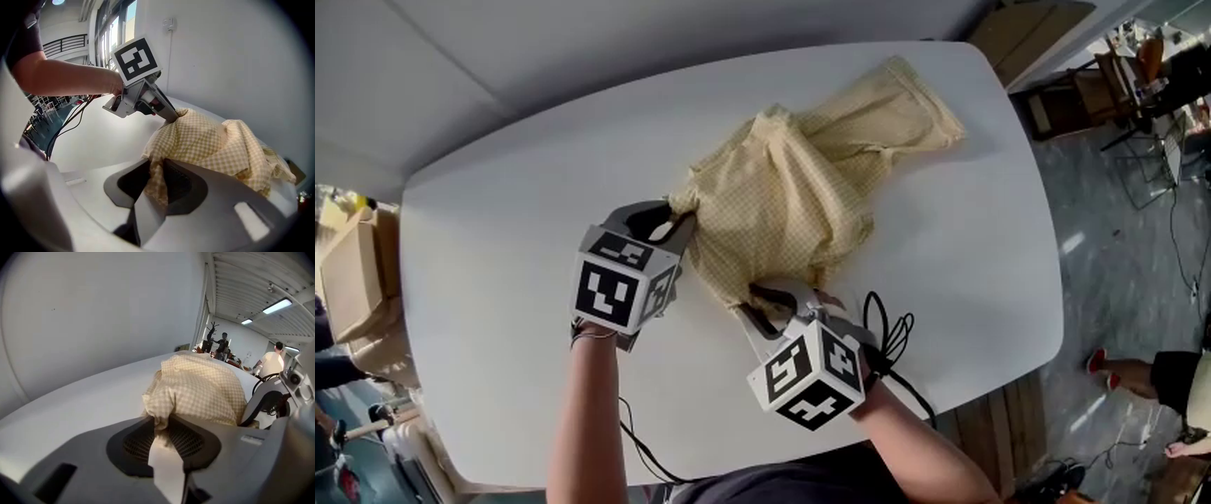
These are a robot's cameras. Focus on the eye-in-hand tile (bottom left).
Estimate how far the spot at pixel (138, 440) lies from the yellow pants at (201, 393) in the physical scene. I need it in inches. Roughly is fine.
4 in
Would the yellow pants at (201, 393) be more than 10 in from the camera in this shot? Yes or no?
no
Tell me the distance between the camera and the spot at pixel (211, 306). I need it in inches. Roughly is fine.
90 in
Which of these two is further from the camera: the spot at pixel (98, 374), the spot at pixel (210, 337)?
the spot at pixel (210, 337)
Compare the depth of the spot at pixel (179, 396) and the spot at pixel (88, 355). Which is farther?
the spot at pixel (88, 355)
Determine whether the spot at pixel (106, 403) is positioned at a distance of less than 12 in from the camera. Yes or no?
yes
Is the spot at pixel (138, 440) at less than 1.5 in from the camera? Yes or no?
no
